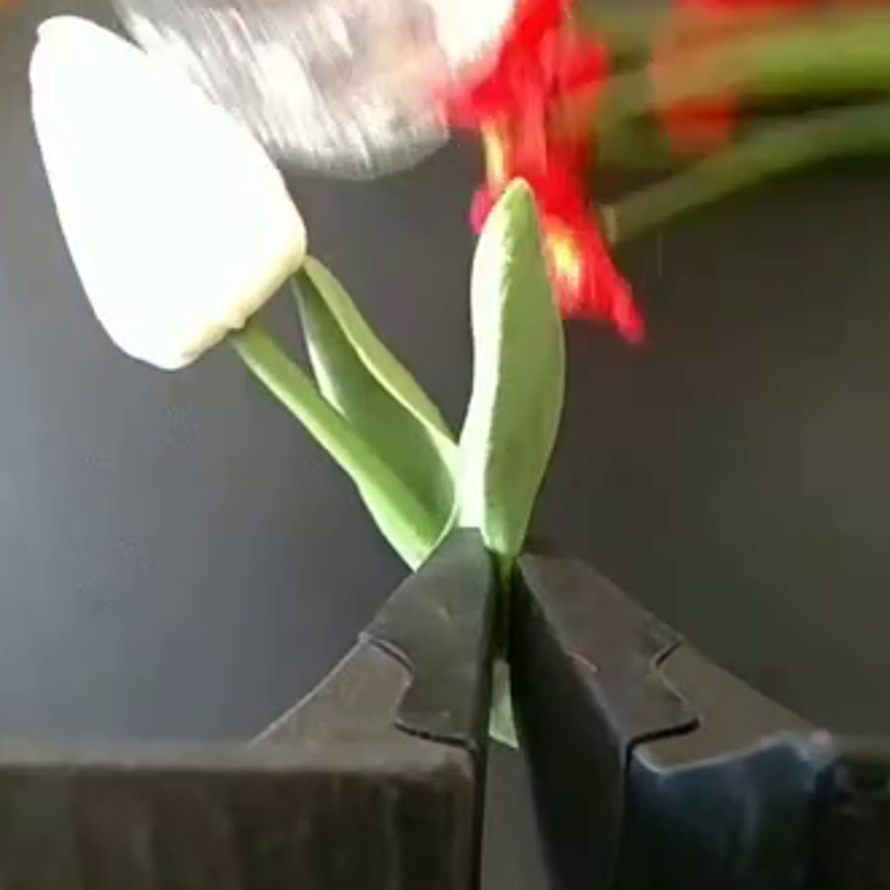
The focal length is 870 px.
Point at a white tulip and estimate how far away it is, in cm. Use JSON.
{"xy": [181, 224], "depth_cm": 10.8}
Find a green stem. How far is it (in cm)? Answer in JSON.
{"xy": [412, 525], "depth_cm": 11.7}
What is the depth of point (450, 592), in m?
0.09
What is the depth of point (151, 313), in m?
0.11
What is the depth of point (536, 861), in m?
0.16
